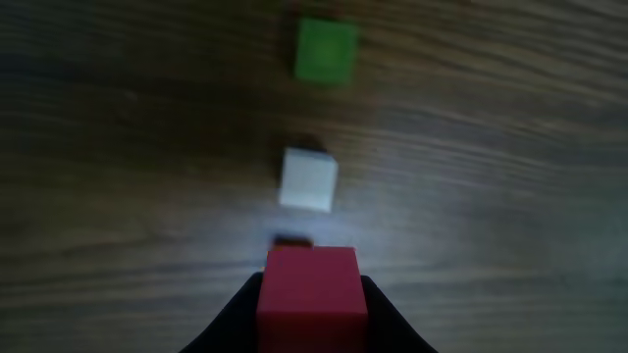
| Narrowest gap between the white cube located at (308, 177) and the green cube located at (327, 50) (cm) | 3 |
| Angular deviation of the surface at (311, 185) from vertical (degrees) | 86 |
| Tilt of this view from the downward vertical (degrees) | 13 |
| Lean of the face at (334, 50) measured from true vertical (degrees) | 89 |
